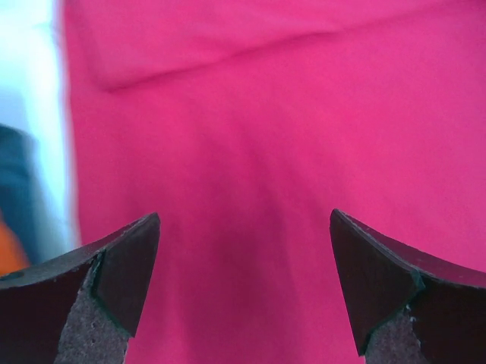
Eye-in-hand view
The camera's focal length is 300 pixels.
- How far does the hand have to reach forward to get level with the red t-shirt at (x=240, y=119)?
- 97 mm.
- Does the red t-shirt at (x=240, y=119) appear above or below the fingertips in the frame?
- Above.
